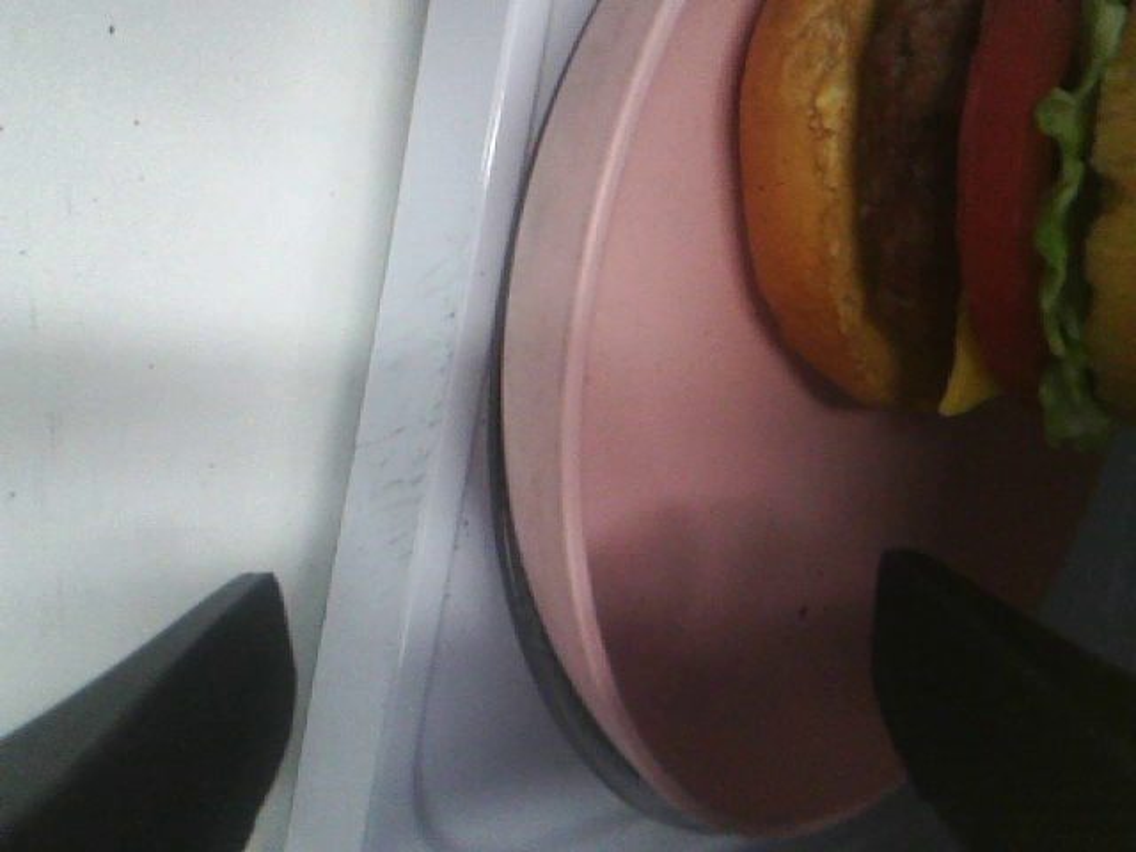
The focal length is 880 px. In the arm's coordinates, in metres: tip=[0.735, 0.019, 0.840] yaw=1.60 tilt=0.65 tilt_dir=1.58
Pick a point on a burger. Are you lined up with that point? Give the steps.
Burger: pixel (923, 197)
Spot straight below the gripper: (405, 495)
Offset right in the image ≈ 0.074 m
Offset up in the image ≈ 0.051 m
Image right, in the arm's axes = (cos(yaw), sin(yaw)) = (cos(1.60), sin(1.60)) = (-0.029, 1.000)
Image up, in the arm's axes = (-sin(yaw), cos(yaw)) = (-1.000, -0.029)
Move = offset right · image right + offset up · image up = 0.074 · (-0.029, 1.000) + 0.051 · (-1.000, -0.029) = (-0.053, 0.073) m
New position = tip + move = (0.735, 0.019) + (-0.053, 0.073) = (0.682, 0.092) m
Length of the move = √((-0.053)² + 0.073²) = 0.090 m
Lined up (within 0.02 m)? 0.090 ≥ 0.02, so no
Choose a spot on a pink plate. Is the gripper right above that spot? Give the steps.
Pink plate: pixel (709, 535)
Spot straight below the gripper: (405, 495)
Offset right in the image ≈ 0.065 m
Offset up in the image ≈ -0.025 m
Image right, in the arm's axes = (cos(yaw), sin(yaw)) = (cos(1.60), sin(1.60)) = (-0.029, 1.000)
Image up, in the arm's axes = (-sin(yaw), cos(yaw)) = (-1.000, -0.029)
Move = offset right · image right + offset up · image up = 0.065 · (-0.029, 1.000) + (-0.025) · (-1.000, -0.029) = (0.023, 0.066) m
New position = tip + move = (0.735, 0.019) + (0.023, 0.066) = (0.758, 0.085) m
Length of the move = √(0.023² + 0.066²) = 0.070 m
Lined up (within 0.02 m)? 0.070 ≥ 0.02, so no
